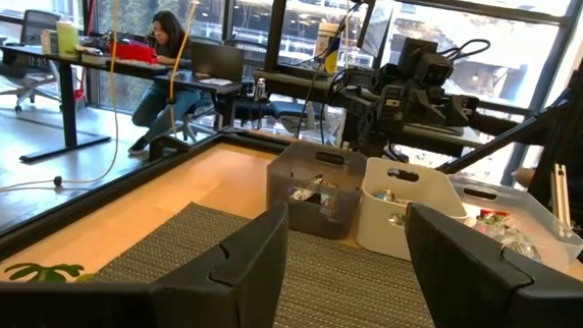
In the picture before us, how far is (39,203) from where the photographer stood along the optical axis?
191.2 cm

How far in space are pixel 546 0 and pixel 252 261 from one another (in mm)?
3763

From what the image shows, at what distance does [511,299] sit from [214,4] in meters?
3.70

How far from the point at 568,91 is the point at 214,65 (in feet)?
6.78

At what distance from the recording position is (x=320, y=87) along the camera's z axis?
105.3 centimetres

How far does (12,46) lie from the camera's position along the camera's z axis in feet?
7.41

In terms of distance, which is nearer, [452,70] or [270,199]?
[270,199]

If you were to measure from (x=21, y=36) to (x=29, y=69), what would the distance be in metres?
0.42

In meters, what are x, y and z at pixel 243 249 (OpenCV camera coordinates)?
(-0.010, 0.019, 0.073)

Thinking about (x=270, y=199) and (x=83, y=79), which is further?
(x=83, y=79)

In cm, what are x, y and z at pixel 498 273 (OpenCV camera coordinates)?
(3.8, 2.0, 5.9)

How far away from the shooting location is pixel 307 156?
0.63 metres

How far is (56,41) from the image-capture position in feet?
6.92

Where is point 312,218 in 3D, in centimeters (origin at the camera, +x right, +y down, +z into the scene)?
(2.9, 7.5, 45.8)

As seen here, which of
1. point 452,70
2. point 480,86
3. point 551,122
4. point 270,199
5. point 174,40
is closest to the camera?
point 270,199

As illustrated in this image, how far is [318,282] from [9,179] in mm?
2493

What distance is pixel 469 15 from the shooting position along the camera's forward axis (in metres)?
2.92

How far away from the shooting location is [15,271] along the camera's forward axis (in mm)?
323

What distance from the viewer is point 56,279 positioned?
320 millimetres

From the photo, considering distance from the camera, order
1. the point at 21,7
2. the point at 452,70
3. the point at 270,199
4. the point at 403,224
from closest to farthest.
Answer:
the point at 403,224 → the point at 270,199 → the point at 452,70 → the point at 21,7

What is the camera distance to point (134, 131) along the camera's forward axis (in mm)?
3222

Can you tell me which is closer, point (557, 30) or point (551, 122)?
point (551, 122)

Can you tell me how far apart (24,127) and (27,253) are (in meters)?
3.36
